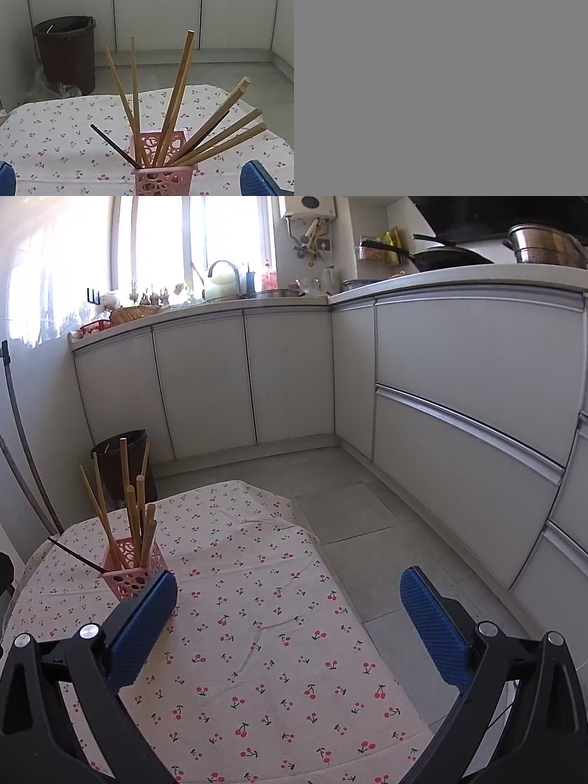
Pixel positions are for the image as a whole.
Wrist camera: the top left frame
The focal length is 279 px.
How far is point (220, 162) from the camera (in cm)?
43.6
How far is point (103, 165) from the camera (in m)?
0.448
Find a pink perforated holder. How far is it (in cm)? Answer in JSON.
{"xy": [163, 192], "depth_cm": 32.6}
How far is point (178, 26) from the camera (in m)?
1.278
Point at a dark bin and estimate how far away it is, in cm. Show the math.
Location: (66, 52)
Edges: (39, 54), (94, 55)
Size in the image = sqrt((94 - 39)**2 + (55 - 54)**2) = 55 px
Actual size ~ 22.1 cm
Depth = focal length * actual size / size in the image = 279 * 22.1 / 55 = 112.1 cm
